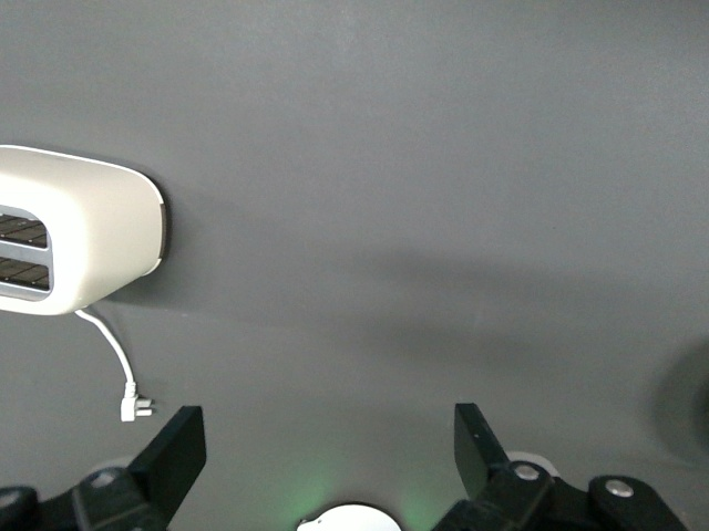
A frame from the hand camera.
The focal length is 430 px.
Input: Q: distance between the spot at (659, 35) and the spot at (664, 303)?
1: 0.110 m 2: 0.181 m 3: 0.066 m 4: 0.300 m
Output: 4
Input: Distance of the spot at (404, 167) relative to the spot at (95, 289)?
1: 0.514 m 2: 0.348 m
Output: 2
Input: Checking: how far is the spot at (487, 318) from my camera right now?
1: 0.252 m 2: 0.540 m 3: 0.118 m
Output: 2
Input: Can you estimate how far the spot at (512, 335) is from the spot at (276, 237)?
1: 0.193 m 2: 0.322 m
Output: 2
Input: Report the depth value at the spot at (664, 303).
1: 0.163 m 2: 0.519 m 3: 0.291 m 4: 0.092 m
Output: 2
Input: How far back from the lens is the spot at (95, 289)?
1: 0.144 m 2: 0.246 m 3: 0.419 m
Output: 3
